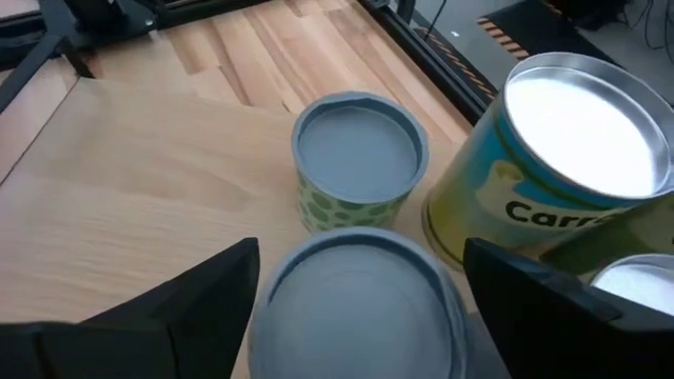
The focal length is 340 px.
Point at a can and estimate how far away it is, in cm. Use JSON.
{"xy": [562, 161], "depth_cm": 11.8}
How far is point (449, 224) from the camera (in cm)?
17.9
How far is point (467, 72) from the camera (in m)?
1.73
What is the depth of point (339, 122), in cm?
17.7
